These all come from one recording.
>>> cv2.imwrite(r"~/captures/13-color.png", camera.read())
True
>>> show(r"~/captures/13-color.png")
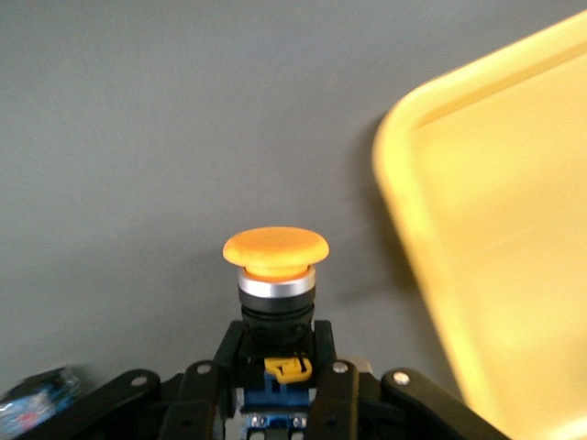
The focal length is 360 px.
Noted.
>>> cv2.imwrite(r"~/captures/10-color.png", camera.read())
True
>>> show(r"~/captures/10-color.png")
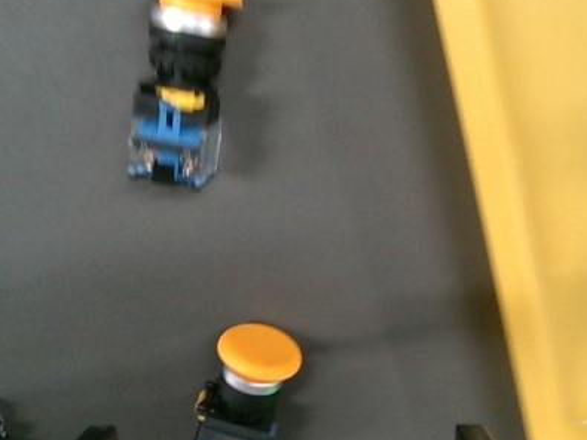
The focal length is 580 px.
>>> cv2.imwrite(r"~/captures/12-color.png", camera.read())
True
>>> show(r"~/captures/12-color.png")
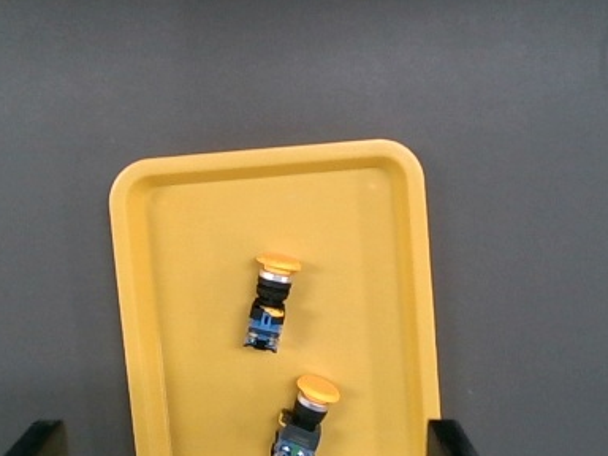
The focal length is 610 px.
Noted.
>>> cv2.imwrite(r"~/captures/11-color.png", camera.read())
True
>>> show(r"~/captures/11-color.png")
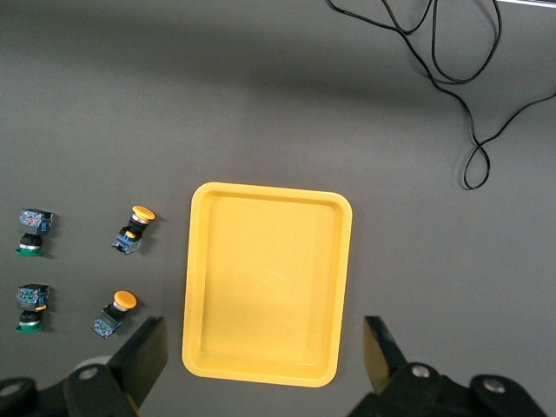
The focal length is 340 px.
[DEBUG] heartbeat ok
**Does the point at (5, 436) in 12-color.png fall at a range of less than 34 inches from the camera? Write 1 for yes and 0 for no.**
1

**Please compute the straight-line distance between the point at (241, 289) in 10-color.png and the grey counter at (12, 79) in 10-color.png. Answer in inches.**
Roughly 5.4 inches.

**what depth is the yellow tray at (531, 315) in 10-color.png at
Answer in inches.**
Its depth is about 9.5 inches.

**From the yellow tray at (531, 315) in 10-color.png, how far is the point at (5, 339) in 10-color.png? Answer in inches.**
approx 10.1 inches

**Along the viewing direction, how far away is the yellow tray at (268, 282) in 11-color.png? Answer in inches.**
Its depth is about 23.2 inches.

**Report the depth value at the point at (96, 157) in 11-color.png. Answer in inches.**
Around 23.3 inches.

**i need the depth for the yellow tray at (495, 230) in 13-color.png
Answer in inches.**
It's about 9.6 inches away.

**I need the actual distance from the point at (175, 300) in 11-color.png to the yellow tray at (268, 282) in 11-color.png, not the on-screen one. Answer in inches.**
I get 6.7 inches.

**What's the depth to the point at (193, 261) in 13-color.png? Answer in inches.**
Maybe 10.0 inches.

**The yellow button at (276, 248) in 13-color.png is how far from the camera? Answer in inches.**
The yellow button at (276, 248) in 13-color.png sits about 5.1 inches away.

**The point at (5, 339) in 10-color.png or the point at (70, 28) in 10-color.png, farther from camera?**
The point at (5, 339) in 10-color.png sits farther back.

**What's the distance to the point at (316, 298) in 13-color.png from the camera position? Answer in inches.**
10.3 inches or so.

